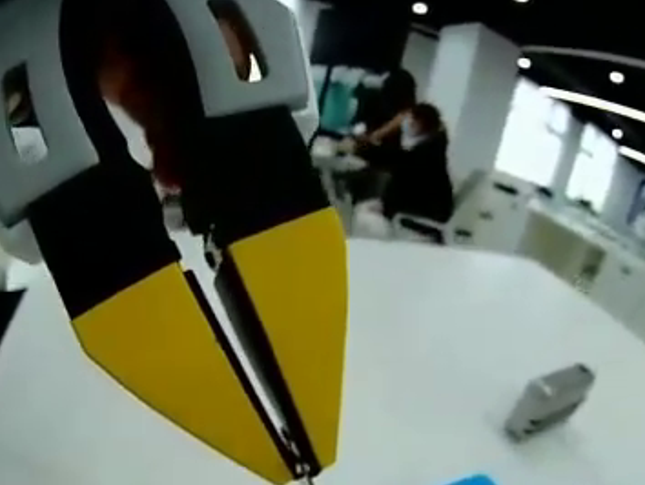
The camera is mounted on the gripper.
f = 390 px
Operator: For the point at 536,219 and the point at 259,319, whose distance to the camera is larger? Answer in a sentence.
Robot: Comparing how far the point at 536,219 and the point at 259,319 are from the camera, the farther is the point at 536,219.
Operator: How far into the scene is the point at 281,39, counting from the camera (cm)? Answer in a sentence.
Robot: From the lens, the point at 281,39 is about 7.4 cm away.
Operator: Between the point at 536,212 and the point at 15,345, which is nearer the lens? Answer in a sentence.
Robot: Looking at the point at 15,345 and the point at 536,212, the camera sits closer to the point at 15,345.
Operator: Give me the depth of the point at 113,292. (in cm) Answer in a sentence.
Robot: Measured from the camera, the point at 113,292 is 5.8 cm away.
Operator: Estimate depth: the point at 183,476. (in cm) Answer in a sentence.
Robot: The camera depth at the point at 183,476 is 22.6 cm.
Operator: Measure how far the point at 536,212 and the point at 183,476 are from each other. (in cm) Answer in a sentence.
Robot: The point at 536,212 and the point at 183,476 sit about 304.7 cm from each other.
